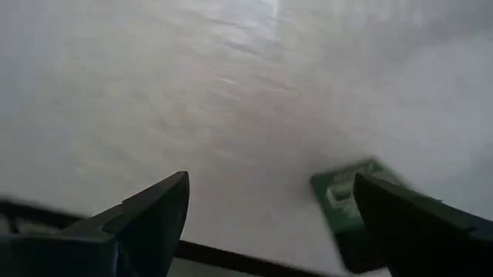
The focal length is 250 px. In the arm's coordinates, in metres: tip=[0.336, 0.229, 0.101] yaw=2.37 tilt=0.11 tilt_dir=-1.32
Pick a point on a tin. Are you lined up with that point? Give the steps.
Tin: pixel (343, 201)
Spot straight below the gripper: (272, 125)
Offset right in the picture: about 0.056 m
Offset up in the picture: about -0.050 m
Picture right, in the arm's axes = (cos(yaw), sin(yaw)) = (cos(2.37), sin(2.37)) = (-0.717, 0.697)
Picture up, in the arm's axes = (-sin(yaw), cos(yaw)) = (-0.697, -0.717)
Move = offset right * picture right + offset up * picture up = 0.056 * (-0.717, 0.697) + (-0.050) * (-0.697, -0.717) = (-0.005, 0.075) m
Goal = tip + move = (0.336, 0.229) + (-0.005, 0.075) = (0.331, 0.304) m
Distance to move = sqrt((-0.005)^2 + 0.075^2) = 0.075 m
Lined up (within 0.02 m)? 0.075 >= 0.02, so no
